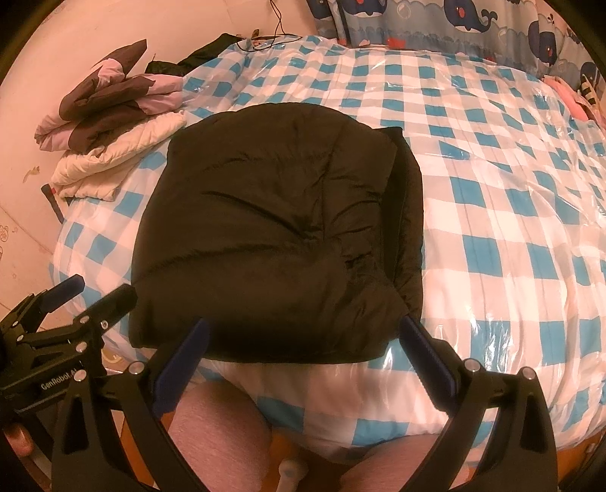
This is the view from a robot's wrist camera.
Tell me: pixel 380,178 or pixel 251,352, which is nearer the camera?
pixel 251,352

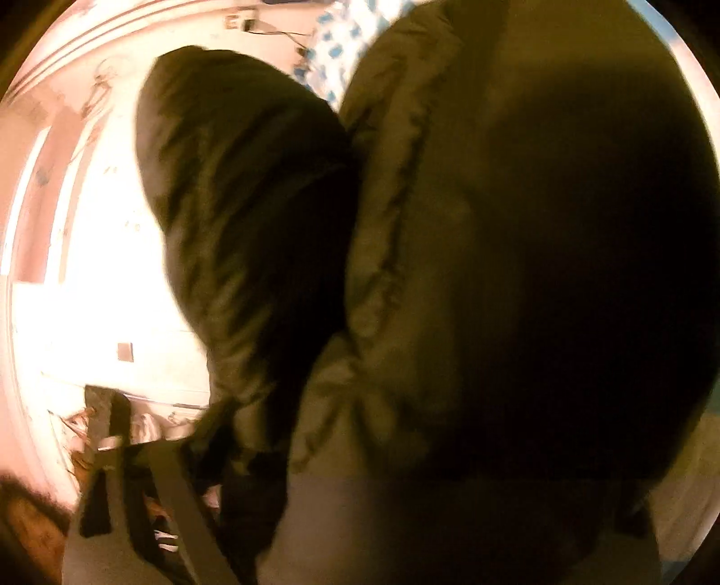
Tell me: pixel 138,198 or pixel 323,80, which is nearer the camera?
pixel 323,80

